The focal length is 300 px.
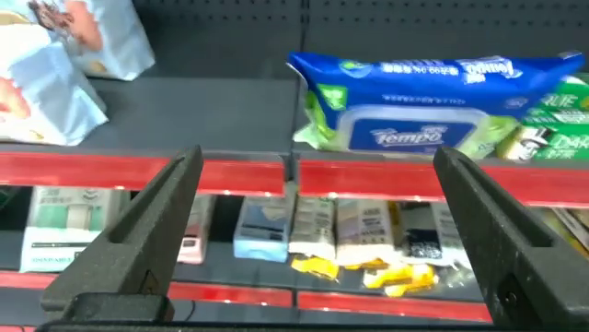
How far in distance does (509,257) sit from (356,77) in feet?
0.517

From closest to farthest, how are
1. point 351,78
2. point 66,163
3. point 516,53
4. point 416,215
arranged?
point 351,78 < point 66,163 < point 516,53 < point 416,215

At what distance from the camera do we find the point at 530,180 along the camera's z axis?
0.886 ft

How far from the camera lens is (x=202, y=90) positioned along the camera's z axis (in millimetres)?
377

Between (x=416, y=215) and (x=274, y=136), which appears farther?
(x=416, y=215)

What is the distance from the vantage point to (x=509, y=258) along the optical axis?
0.082 meters

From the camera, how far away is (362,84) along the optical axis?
21.5 centimetres

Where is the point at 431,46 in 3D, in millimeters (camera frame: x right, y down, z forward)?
(196, -169, 426)

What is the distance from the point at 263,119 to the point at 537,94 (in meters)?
0.239

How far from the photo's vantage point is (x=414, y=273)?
55.9cm

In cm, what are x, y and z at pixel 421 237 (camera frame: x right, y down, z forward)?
(23.8, 13.2, 56.1)

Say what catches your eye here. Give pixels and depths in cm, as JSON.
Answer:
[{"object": "blue wipes pack", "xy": [433, 101], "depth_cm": 21.6}]

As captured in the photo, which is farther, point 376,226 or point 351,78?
point 376,226

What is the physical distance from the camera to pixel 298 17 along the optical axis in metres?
0.472

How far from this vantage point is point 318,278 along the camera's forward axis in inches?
24.32

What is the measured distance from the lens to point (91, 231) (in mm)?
672

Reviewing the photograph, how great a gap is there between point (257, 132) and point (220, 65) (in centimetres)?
14.8

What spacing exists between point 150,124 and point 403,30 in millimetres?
382
